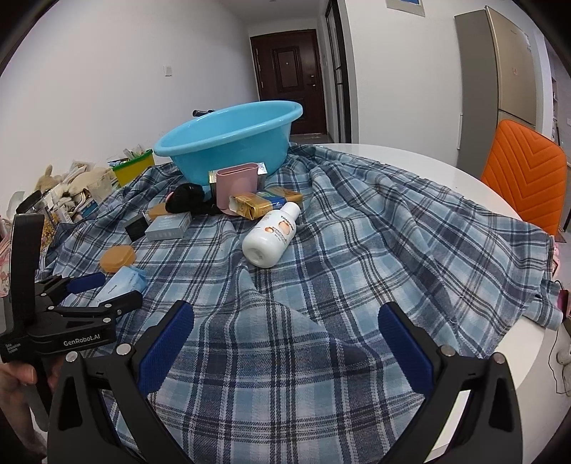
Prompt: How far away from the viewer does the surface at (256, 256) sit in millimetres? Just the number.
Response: 208

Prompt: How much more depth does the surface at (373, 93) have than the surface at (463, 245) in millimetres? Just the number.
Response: 958

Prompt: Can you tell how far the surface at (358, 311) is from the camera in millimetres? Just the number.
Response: 167

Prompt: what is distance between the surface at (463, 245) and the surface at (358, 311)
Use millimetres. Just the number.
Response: 158

